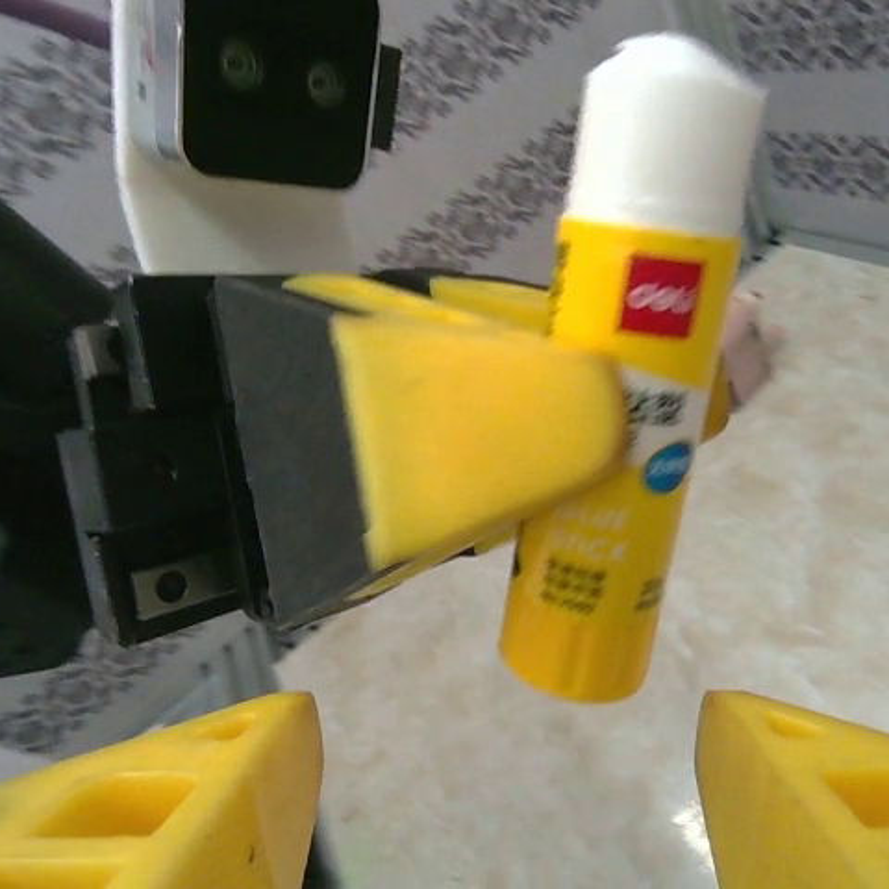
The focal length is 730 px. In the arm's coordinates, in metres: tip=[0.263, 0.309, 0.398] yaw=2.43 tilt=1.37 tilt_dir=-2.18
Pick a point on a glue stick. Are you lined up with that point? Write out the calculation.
Glue stick: at (634, 373)
Spot straight below the gripper: below the image
Error right in the image ≈ 0.031 m
Error up in the image ≈ 0.030 m
Image right, in the arm's axes = (cos(yaw), sin(yaw)) = (cos(2.43), sin(2.43)) = (-0.757, 0.653)
Image up, in the arm's axes = (-sin(yaw), cos(yaw)) = (-0.653, -0.757)
Move = error right * image right + error up * image up = 0.031 * (-0.757, 0.653) + 0.030 * (-0.653, -0.757) = (-0.043, -0.002) m
Target = tip + move = (0.263, 0.309) + (-0.043, -0.002) = (0.220, 0.307) m
Distance to move = sqrt((-0.043)^2 + (-0.002)^2) = 0.043 m
Lined up (within 0.02 m)? 0.043 >= 0.02, so no
